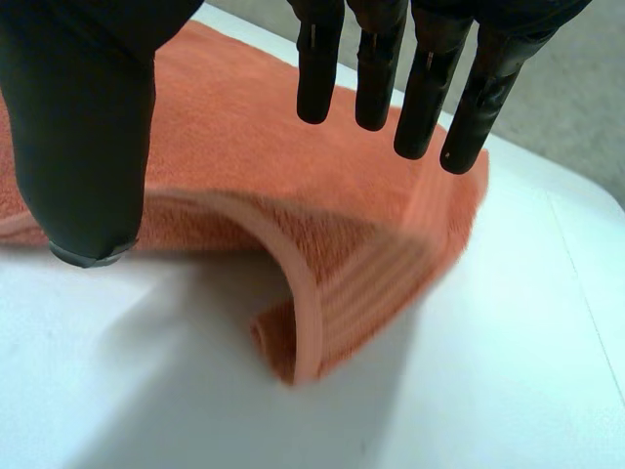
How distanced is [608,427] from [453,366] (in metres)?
0.08

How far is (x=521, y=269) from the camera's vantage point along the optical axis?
0.27 metres

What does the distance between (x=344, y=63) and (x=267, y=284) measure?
0.54m

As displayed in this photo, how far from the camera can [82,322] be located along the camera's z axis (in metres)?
0.14

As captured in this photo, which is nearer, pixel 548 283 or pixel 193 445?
pixel 193 445

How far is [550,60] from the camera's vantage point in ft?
1.73

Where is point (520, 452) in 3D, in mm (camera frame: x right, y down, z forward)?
(85, 89, 153)

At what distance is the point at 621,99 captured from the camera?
1.702ft

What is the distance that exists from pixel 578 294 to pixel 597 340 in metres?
0.04

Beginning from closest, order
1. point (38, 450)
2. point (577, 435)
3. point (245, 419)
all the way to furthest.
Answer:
point (38, 450), point (245, 419), point (577, 435)

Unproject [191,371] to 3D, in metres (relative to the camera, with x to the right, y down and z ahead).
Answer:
(-0.041, 0.050, 0.135)

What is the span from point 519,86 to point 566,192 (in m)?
0.19

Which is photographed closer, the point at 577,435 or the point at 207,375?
the point at 207,375

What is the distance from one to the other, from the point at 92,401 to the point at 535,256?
11.69 inches

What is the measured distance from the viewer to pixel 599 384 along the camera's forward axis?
20.0cm

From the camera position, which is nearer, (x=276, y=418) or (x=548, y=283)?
(x=276, y=418)

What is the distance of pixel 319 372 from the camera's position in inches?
5.93

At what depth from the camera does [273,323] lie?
0.519ft

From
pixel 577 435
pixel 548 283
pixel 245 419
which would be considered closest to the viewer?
pixel 245 419

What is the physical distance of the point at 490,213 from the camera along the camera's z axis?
32.6cm

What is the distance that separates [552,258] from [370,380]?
220mm

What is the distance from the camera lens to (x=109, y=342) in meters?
0.13

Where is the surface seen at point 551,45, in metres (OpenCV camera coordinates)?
(0.330, -0.253, 0.519)
